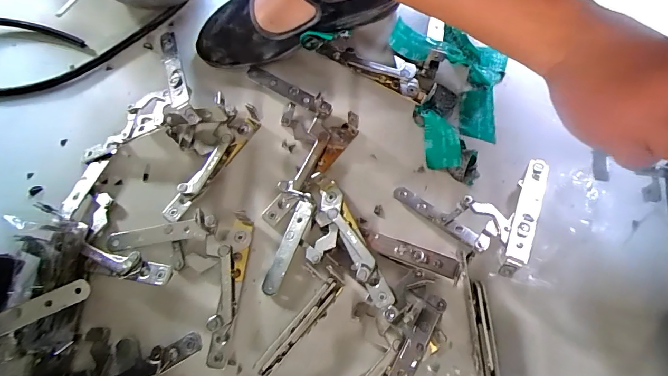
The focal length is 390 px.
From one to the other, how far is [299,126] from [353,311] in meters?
0.208

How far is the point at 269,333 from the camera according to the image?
0.382m

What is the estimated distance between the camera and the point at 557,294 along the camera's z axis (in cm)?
39.9

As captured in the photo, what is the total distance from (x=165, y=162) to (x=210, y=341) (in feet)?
0.641

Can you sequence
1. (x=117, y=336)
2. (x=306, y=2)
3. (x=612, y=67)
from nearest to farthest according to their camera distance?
(x=612, y=67), (x=117, y=336), (x=306, y=2)

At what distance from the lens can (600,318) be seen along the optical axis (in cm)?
39.3

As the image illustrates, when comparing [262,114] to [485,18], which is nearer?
[485,18]

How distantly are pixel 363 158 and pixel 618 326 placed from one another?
30.6 cm

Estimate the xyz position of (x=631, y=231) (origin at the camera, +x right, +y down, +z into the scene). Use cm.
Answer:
(32.3, 4.7, 42.4)

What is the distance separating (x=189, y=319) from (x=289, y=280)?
10.3cm

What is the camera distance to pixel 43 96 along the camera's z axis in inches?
17.56

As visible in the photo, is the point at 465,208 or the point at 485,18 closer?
the point at 485,18

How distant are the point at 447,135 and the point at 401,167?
61 mm

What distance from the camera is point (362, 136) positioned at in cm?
44.0

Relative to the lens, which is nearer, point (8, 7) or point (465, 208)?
point (465, 208)

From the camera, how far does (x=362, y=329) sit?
15.16 inches

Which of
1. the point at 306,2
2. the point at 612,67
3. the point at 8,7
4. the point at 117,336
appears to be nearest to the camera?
the point at 612,67

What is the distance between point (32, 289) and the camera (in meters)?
0.351

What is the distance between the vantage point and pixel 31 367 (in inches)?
13.86

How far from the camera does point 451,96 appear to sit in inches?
18.24

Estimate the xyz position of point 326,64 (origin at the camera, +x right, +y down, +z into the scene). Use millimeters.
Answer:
(-9, -148, 468)

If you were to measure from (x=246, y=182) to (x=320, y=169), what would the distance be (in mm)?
83

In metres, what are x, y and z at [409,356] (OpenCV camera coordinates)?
(0.066, 0.147, 0.340)
